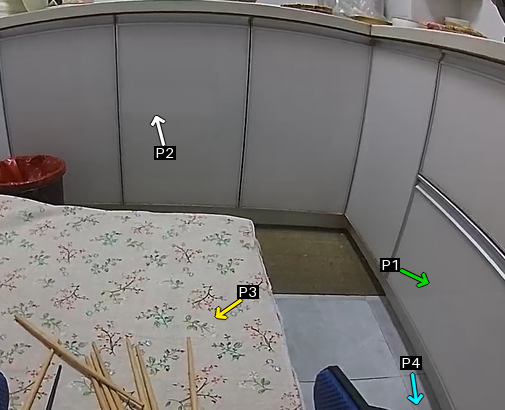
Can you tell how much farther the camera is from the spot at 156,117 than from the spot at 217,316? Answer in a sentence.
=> Taking the spot at 217,316 as the reference, the spot at 156,117 is farther away by 63.5 centimeters.
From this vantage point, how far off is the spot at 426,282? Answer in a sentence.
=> The spot at 426,282 lies at roughly 84.6 centimeters from the camera.
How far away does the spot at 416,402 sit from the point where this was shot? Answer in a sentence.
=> In camera coordinates, the spot at 416,402 has a depth of 75.4 centimeters.
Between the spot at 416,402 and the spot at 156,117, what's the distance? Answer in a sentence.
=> Measured point to point, the spot at 416,402 and the spot at 156,117 are 107.6 centimeters apart.
